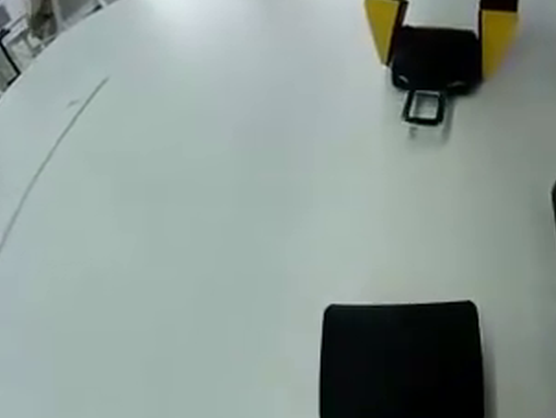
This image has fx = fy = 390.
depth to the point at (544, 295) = 12.6 centimetres
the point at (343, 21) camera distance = 30.6 centimetres
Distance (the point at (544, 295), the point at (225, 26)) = 36.8 centimetres
